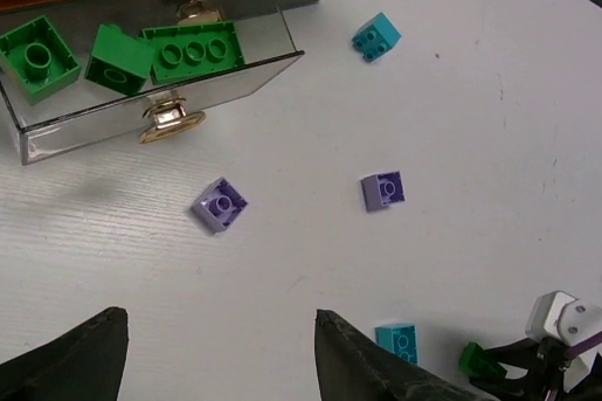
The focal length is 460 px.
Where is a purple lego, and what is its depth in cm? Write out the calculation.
Position in the image: (219, 205)
Edges: (203, 222), (235, 190)
Span in pixels = √((235 − 203)² + (222 − 190)²) = 45 px
Physical span ≈ 3.8 cm
Distance from the camera = focal length × physical span / span in pixels = 460 × 3.8 / 45 = 38.8 cm
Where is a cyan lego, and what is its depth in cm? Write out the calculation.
Position in the image: (378, 35)
Edges: (365, 25), (386, 50)
Span in pixels = √((386 − 365)² + (50 − 25)²) = 33 px
Physical span ≈ 3.2 cm
Distance from the camera = focal length × physical span / span in pixels = 460 × 3.2 / 33 = 44.6 cm
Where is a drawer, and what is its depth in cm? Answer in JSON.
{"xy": [87, 113], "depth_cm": 21.2}
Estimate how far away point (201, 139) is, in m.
0.39
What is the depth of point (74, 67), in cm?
24.5
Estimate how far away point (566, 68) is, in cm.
61.9
